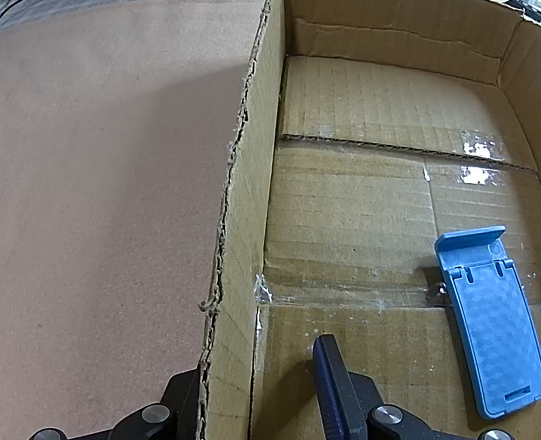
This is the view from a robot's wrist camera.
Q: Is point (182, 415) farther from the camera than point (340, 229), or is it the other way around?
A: point (340, 229)
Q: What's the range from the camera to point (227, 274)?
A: 0.088 metres
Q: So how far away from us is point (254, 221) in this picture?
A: 0.128 metres
